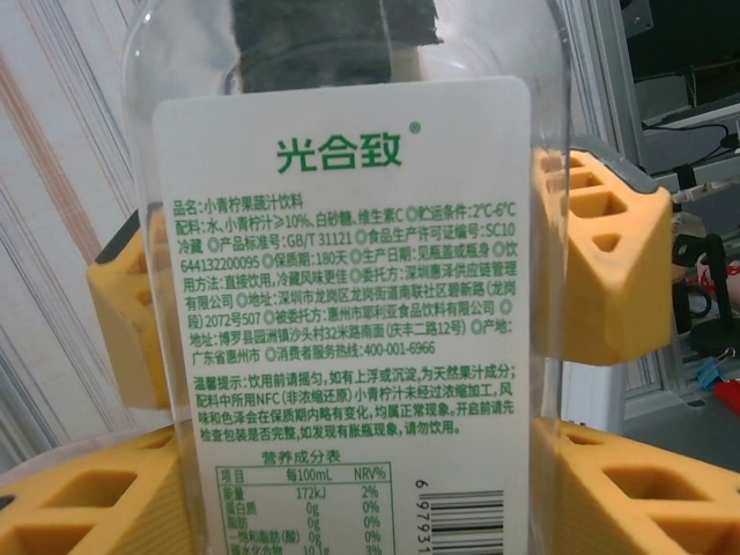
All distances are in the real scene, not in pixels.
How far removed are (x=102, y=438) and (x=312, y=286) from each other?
57.4 centimetres

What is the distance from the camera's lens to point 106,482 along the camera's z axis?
0.07 meters

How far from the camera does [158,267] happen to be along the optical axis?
6.7 centimetres

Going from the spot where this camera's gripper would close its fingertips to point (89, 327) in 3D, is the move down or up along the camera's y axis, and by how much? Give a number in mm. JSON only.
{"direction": "down", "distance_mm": 50}

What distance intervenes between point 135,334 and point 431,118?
2.35 inches

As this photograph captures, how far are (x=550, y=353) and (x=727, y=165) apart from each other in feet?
2.73

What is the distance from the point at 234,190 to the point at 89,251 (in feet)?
2.39

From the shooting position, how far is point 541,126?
0.06 meters

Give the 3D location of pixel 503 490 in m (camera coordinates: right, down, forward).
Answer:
(0.021, 0.033, 0.068)

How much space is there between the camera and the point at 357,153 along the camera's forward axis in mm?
61

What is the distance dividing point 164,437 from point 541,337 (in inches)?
2.72

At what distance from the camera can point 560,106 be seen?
6.0 centimetres

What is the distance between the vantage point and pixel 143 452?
0.256ft

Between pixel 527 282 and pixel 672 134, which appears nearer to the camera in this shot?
pixel 527 282

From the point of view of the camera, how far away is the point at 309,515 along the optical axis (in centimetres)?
7.1

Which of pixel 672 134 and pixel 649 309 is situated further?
pixel 672 134

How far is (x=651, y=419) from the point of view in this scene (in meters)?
0.66

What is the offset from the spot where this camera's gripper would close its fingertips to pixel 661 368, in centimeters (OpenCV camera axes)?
(46.2, 11.2, 60.3)

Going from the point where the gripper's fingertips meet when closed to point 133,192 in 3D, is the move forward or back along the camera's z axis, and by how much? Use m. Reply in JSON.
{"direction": "forward", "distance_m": 0.558}

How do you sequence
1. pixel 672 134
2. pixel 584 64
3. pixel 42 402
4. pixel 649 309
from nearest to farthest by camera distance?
pixel 649 309 → pixel 584 64 → pixel 672 134 → pixel 42 402

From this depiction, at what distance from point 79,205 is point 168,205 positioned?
71.7 centimetres

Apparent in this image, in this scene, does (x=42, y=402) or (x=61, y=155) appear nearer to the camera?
(x=61, y=155)

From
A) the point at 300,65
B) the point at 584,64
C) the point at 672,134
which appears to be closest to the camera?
the point at 300,65

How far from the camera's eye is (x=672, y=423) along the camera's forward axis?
0.64 meters

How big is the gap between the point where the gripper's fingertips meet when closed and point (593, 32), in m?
0.67

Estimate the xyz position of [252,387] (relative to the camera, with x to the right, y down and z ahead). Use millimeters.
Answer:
(-17, 17, 68)

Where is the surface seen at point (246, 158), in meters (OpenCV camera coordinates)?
(-0.016, -0.016, 0.062)
